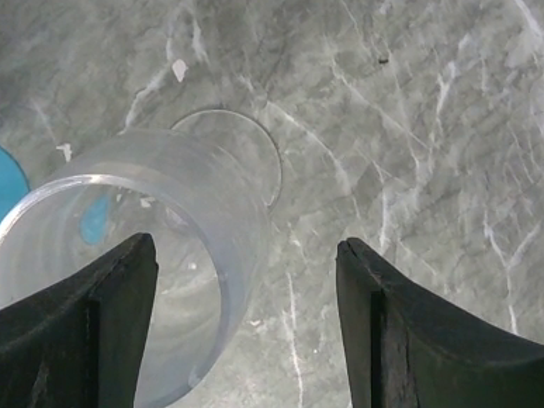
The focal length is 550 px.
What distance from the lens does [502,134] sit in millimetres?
288

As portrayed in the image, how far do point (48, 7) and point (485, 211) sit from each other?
25.7 centimetres

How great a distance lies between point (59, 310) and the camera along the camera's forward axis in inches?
3.48

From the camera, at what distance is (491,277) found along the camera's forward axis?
0.996 feet

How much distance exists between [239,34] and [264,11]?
0.017 metres

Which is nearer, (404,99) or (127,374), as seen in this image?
(127,374)

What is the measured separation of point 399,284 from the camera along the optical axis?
10.6 centimetres

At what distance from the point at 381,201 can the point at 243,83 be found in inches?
3.81

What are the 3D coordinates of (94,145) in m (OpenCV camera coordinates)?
(-0.097, -0.032, 0.302)

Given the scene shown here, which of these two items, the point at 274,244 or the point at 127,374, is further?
the point at 274,244

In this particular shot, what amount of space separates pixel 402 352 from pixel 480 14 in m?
0.240

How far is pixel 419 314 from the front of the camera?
0.089 metres

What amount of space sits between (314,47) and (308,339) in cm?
16.1

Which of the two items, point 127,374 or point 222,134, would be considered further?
point 222,134

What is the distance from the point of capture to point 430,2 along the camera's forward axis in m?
0.276

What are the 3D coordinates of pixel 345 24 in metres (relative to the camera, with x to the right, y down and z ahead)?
(0.038, -0.092, 0.281)

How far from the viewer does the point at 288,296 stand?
31.2 centimetres

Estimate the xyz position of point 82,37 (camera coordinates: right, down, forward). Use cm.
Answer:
(-10.1, -8.9, 28.9)

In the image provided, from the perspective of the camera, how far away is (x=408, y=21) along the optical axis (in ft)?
0.915

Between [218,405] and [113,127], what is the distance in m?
0.171

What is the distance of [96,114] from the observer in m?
0.297
